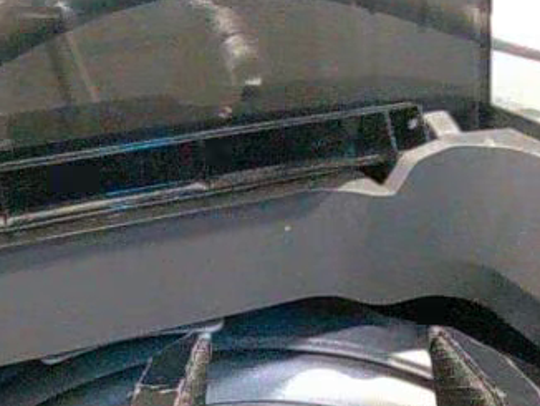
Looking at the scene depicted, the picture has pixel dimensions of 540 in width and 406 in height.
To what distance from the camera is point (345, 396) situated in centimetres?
40.5

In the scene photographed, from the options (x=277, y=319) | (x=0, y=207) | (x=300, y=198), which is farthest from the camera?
(x=277, y=319)

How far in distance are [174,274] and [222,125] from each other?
0.078 metres

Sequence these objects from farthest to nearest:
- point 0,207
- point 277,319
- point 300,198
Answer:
1. point 277,319
2. point 300,198
3. point 0,207

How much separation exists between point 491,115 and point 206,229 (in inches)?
6.50

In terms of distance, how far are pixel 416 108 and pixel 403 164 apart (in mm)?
34

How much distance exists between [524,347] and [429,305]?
0.200 feet

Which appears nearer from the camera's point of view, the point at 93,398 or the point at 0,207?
the point at 0,207

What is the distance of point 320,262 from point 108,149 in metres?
0.123

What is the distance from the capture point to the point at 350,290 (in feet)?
1.190

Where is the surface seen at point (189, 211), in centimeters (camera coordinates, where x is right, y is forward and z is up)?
(-3.9, 32.6, -0.4)

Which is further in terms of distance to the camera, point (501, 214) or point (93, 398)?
point (93, 398)

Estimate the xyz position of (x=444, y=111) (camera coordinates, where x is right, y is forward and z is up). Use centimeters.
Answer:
(9.1, 36.6, 4.7)

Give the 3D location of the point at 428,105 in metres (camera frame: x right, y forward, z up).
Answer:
(0.083, 0.367, 0.051)

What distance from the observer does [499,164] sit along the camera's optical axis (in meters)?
0.335

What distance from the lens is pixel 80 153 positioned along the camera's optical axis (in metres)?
0.313

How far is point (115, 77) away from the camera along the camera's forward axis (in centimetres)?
32.1

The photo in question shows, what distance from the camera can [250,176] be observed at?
34.0 cm

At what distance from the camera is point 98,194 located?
318 millimetres

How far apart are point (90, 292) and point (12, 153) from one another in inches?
2.94

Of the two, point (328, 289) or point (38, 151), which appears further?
point (328, 289)

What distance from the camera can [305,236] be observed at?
0.349 m

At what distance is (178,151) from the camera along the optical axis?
12.80 inches
